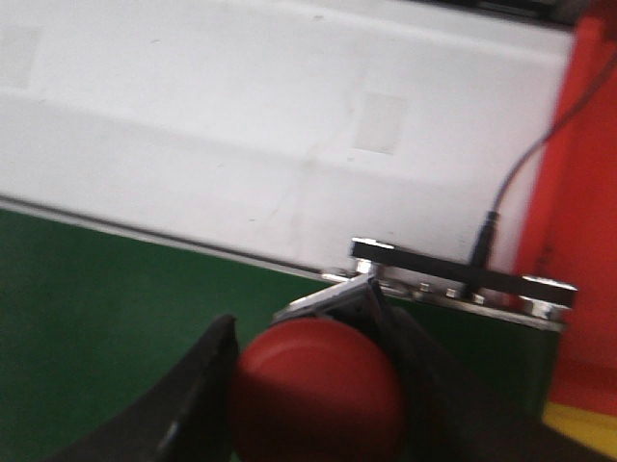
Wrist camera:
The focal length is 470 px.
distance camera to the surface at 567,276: 11.9 in
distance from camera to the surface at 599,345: 11.8 in
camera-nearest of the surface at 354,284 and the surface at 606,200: the surface at 354,284
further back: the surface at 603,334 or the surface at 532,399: the surface at 603,334
